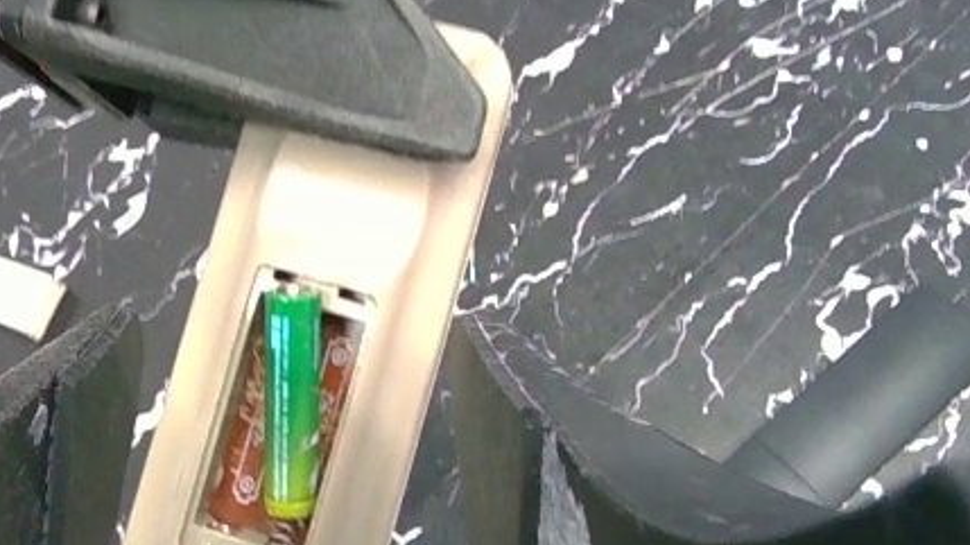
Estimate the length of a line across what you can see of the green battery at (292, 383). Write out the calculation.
Physical span ≈ 4.1 cm
Edge pixels: (291, 519), (294, 288)
Span in pixels = √((294 − 291)² + (519 − 288)²) = 231 px
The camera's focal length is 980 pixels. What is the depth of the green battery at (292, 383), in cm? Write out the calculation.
Depth = focal length × physical span / span in pixels = 980 × 4.1 / 231 = 17.4 cm
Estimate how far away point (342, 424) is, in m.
0.178
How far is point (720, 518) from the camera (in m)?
0.067
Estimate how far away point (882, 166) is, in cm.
42.5
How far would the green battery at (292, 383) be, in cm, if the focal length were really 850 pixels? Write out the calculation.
Depth = focal length × physical span / span in pixels = 850 × 4.1 / 231 = 15.1 cm
